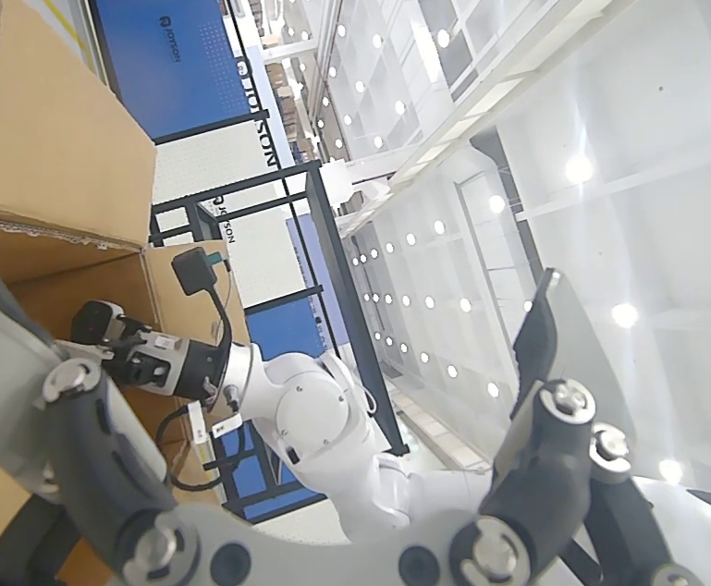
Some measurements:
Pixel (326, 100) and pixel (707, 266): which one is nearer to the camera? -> pixel (707, 266)
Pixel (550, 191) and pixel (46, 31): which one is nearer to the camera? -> pixel (46, 31)
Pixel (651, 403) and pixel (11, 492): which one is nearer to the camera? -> pixel (11, 492)
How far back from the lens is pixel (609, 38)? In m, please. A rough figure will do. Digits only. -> 4.5
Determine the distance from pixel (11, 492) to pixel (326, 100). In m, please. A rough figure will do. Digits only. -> 6.1
